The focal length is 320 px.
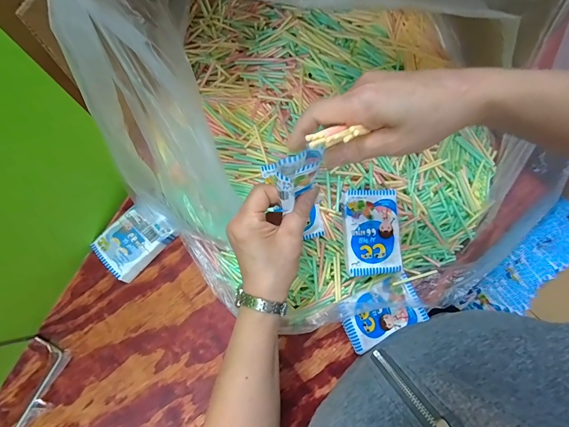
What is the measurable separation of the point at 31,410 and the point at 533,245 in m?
0.993

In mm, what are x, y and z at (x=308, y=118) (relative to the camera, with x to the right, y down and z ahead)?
(19, -75, 254)

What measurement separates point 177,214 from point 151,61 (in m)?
0.198

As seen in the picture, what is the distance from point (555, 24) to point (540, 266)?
0.641 m

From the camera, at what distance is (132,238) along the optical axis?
0.445 meters

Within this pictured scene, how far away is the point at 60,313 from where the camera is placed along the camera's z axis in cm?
43.9

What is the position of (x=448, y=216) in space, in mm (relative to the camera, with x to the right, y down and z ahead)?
(231, 4, 451)

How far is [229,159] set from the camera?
16.46 inches

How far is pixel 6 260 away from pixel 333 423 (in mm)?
686

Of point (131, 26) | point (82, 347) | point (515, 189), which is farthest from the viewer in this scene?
point (515, 189)

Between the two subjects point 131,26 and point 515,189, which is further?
point 515,189

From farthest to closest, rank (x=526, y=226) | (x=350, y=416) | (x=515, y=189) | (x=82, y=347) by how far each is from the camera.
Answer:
(x=515, y=189) > (x=82, y=347) > (x=526, y=226) > (x=350, y=416)

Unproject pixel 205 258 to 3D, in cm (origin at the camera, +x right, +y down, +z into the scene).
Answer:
(-10.9, 6.3, 44.5)

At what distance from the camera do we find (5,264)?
2.006 feet

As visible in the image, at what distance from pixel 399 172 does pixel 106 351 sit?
0.464 meters

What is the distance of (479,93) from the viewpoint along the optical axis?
0.731ft

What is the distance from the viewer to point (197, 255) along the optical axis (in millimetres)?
448

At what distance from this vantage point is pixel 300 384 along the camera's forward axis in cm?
42.6

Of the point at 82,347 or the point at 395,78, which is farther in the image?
the point at 82,347

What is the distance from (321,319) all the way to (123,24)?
35.4 centimetres

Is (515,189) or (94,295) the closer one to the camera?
(94,295)

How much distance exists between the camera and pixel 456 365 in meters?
0.224

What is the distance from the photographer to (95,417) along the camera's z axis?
41.3 cm
